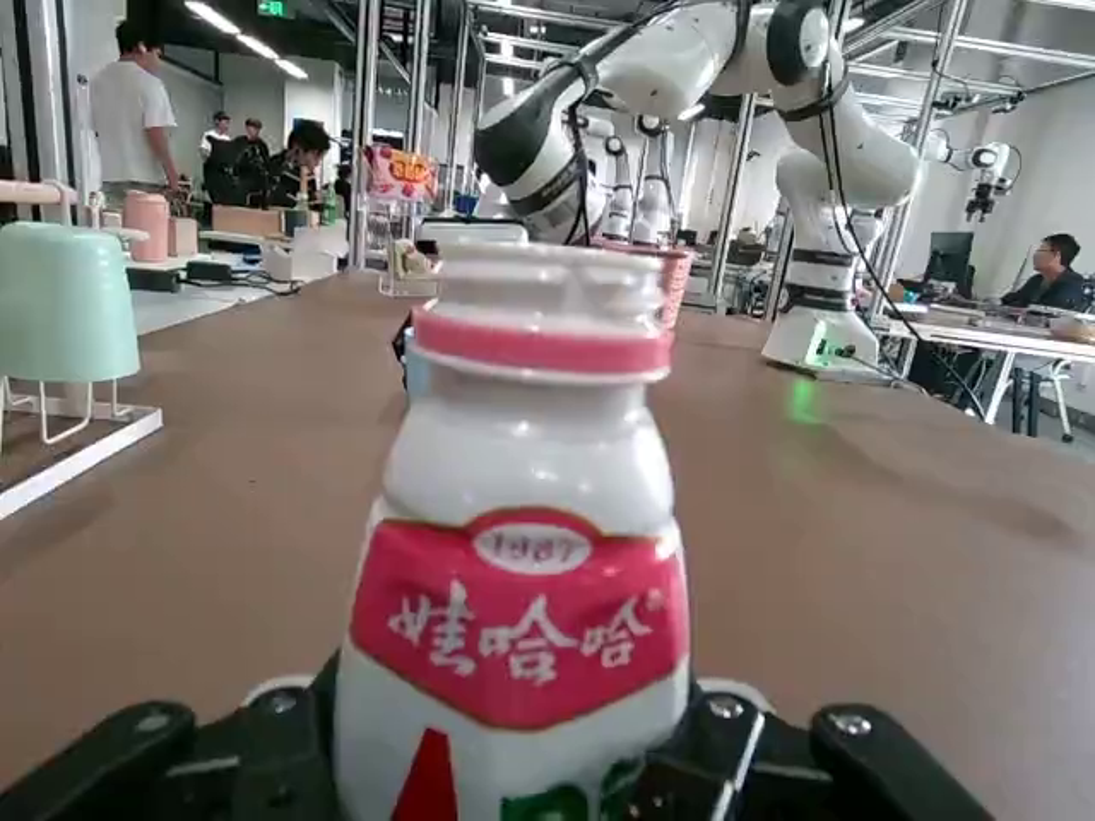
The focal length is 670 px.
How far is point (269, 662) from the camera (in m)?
0.292
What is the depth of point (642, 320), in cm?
9.3
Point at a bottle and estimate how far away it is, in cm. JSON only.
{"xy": [515, 657], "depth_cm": 8.5}
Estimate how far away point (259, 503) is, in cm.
43.4
